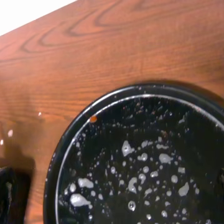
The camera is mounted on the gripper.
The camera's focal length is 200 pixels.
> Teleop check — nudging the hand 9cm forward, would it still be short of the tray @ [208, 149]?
yes
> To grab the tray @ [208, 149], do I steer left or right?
right
